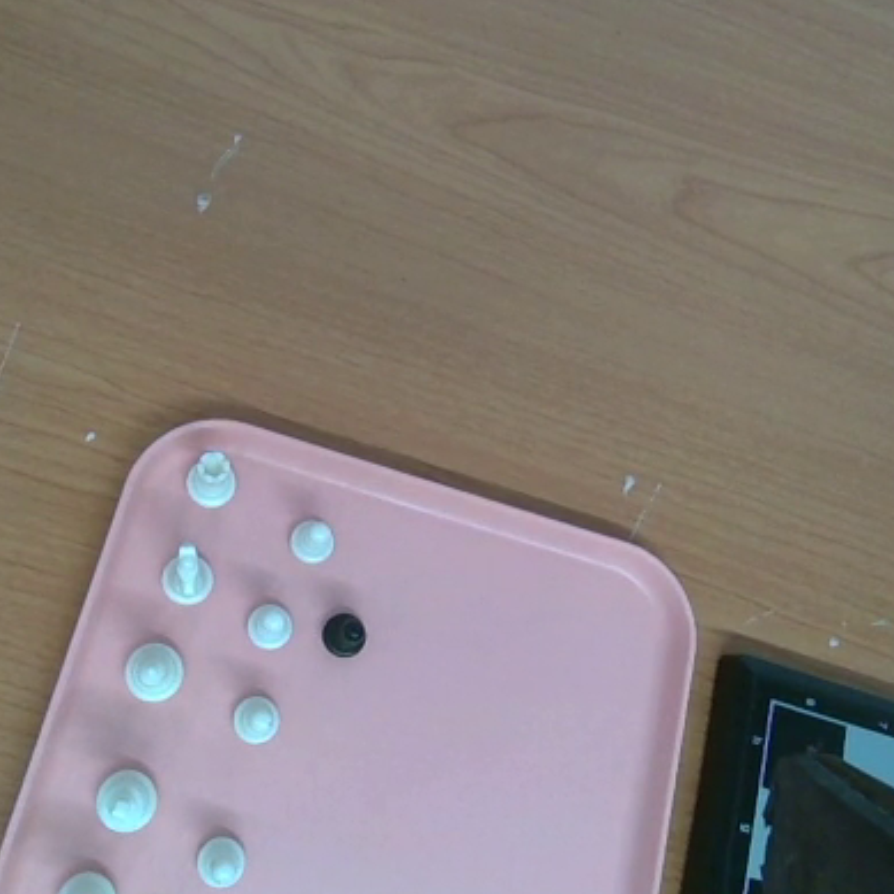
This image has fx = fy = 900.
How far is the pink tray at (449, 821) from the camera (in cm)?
31.7
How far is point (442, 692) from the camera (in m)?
0.328
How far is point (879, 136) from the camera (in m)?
0.435
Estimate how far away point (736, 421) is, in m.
0.381
